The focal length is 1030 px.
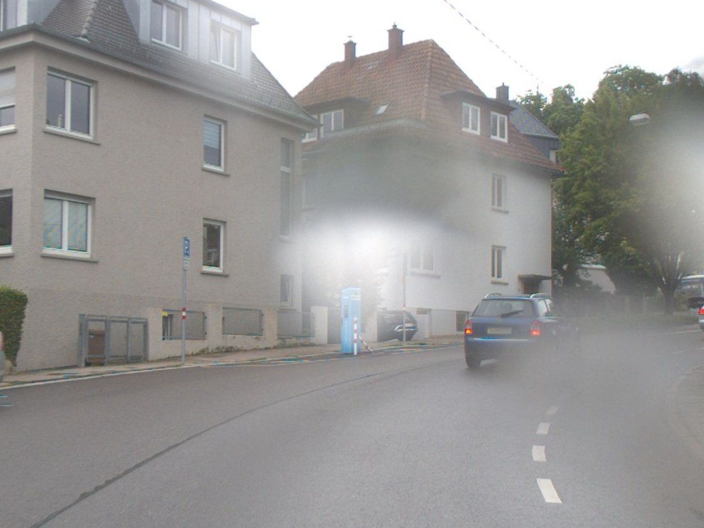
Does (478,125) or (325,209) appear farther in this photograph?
(478,125)

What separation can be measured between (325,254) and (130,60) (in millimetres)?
11590

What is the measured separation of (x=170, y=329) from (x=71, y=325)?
13.7ft

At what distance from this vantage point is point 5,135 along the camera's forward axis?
25.9 metres

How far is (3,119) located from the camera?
2635cm

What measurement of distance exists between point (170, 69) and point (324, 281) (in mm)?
10456

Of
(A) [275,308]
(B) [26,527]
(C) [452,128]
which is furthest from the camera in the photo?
(C) [452,128]

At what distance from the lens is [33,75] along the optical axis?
25.5 meters

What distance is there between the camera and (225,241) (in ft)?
105

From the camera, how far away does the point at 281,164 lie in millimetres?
34487

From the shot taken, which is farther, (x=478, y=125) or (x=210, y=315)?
(x=478, y=125)

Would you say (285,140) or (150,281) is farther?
(285,140)

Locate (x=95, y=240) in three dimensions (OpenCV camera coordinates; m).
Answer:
(-6.84, -0.61, 27.11)

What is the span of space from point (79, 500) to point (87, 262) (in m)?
20.2

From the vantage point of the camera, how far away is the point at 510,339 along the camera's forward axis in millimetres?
19464

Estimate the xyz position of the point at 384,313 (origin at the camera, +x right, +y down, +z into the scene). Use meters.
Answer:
(1.18, 1.72, 37.77)

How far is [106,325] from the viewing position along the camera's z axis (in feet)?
89.2

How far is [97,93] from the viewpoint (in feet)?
90.0

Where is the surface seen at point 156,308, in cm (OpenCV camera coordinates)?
(-523, 113, 2722)

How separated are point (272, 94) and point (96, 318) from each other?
10540 mm

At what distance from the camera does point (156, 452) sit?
9.56m

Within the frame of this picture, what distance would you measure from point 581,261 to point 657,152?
9315mm

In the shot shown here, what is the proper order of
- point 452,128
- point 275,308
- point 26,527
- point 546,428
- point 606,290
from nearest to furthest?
point 26,527
point 546,428
point 275,308
point 452,128
point 606,290
